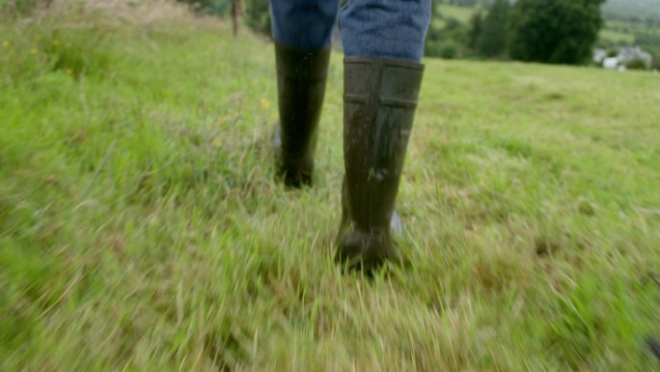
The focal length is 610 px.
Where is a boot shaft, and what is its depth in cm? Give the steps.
Pixel: (376, 135)
Opposite edges: (367, 230), (384, 60)
Size in the image = √((384 − 367)² + (230 − 60)²) = 171 px
Actual size ≈ 28.0 cm
Depth = focal length × actual size ÷ size in the image = 610 × 28.0 ÷ 171 = 99.9 cm
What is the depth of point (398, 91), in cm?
100.3
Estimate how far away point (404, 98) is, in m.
1.004
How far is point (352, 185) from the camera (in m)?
1.007
